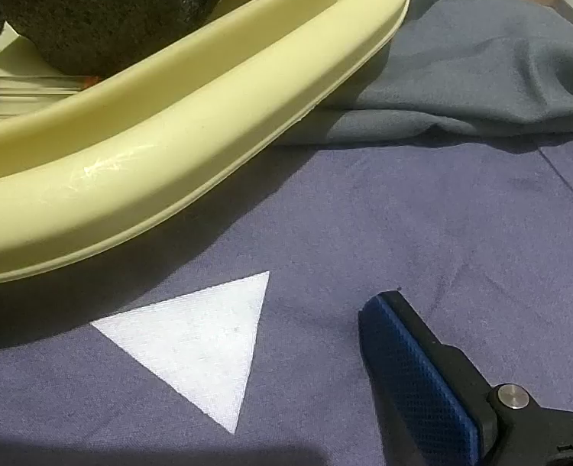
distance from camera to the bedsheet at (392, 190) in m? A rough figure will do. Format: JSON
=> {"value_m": 0.19}
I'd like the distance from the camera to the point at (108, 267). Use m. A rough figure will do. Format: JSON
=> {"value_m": 0.14}
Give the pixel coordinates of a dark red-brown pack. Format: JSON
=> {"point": null}
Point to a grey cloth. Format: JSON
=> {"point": [506, 53]}
